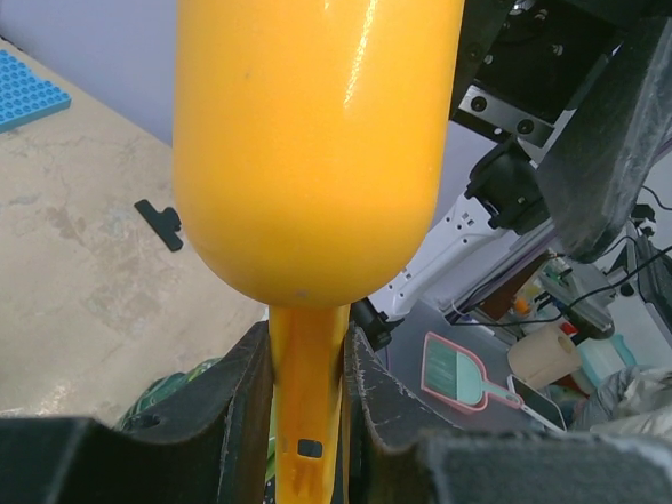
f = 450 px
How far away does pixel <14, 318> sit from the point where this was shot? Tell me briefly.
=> Pixel <14, 318> is at a depth of 19.0 inches.
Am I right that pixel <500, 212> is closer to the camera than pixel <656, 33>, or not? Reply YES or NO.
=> NO
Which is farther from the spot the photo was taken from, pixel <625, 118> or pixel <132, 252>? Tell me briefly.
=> Between pixel <625, 118> and pixel <132, 252>, the one lying at greater depth is pixel <132, 252>.
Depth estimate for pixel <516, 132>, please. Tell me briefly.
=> Pixel <516, 132> has a depth from the camera of 6.8 inches.
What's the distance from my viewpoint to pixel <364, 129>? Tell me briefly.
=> Seen from the camera, pixel <364, 129> lies at a depth of 3.1 inches.
